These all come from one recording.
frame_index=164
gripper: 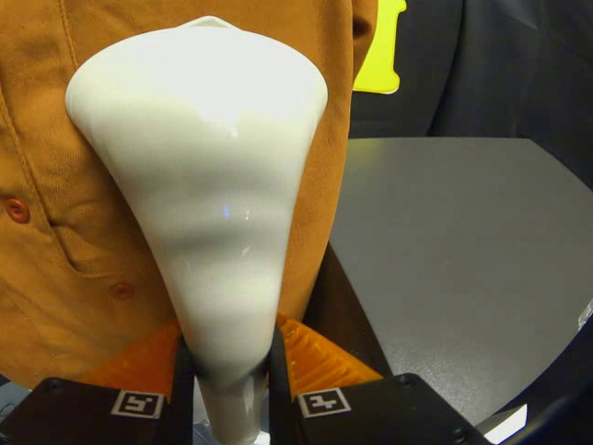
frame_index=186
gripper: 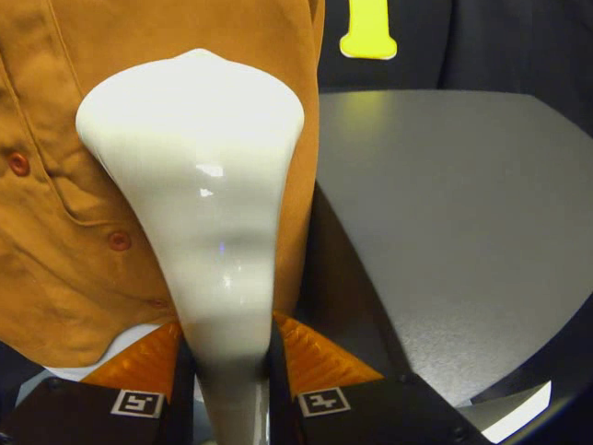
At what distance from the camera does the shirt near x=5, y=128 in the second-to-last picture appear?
The camera is 3 in from the shirt near x=5, y=128 in the second-to-last picture.

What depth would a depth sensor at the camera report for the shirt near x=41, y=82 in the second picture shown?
About 3 in.

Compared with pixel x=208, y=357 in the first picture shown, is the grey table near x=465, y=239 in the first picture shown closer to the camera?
No.

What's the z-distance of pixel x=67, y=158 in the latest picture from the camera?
Somewhere near 5 in.

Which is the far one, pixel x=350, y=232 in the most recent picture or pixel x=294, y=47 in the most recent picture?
It's pixel x=350, y=232 in the most recent picture.

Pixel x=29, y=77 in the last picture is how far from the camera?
Approximately 3 in.

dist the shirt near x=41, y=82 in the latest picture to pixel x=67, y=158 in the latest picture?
Around 2 in, point to point.

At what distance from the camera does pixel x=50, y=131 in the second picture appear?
Approximately 4 in.

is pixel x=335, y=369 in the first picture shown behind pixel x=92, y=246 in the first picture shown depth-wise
No.

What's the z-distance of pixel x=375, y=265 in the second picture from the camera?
It's roughly 6 in from the lens.

